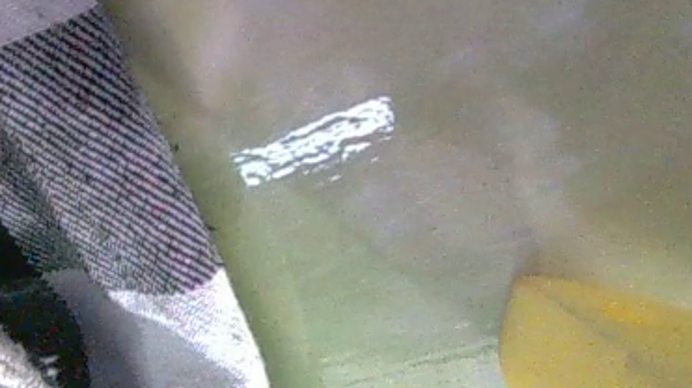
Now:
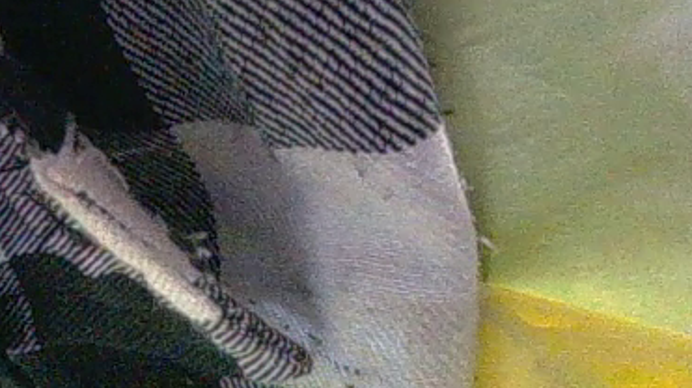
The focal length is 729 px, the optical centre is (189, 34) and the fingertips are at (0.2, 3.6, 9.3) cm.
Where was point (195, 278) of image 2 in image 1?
out of view
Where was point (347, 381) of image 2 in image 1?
out of view
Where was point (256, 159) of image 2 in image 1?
[96, 299]
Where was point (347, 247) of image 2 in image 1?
[165, 364]
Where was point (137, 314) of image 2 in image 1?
out of view
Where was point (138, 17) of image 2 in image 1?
[7, 197]
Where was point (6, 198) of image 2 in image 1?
out of view
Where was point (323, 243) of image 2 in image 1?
[148, 361]
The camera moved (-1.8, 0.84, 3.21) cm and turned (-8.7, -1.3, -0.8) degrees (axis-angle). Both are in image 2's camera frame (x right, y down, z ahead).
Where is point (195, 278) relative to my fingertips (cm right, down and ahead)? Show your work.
Match in image 1: out of view, so can't triangulate
Estimated depth ≈ 7.2 cm
Right of the camera = (x - centre x) * depth / focal length = (195 - 189) * 7.2 / 729 = 0.1 cm
Down from the camera = (y - centre y) * depth / focal length = (278 - 34) * 7.2 / 729 = 2.4 cm
Offset = (right, down, depth) - fingertips = (0.1, 2.4, 7.2) - (0.2, 3.6, 9.3) = (-0.1, -1.2, -2.1) cm
Between the fingers? no
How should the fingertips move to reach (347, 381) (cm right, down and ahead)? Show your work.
Match in image 1: out of view, so can't triangulate
Estimated depth ≈ 8.0 cm
Right of the camera = (x - centre x) * depth / focal length = (347 - 189) * 8.0 / 729 = 1.7 cm
Down from the camera = (y - centre y) * depth / focal length = (381 - 34) * 8.0 / 729 = 3.8 cm
Offset = (right, down, depth) - fingertips = (1.7, 3.8, 8.0) - (0.2, 3.6, 9.3) = (1.5, 0.2, -1.3) cm
Between the fingers? yes
